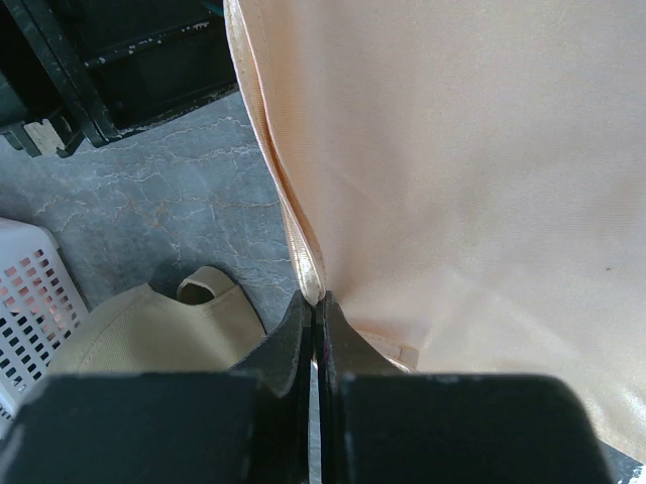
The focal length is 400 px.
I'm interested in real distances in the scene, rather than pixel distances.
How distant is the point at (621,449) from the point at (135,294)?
Estimated: 0.294 meters.
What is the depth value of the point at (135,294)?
That's 0.274 meters.
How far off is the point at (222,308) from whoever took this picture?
0.253 meters, roughly.
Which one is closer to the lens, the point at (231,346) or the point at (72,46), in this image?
The point at (72,46).
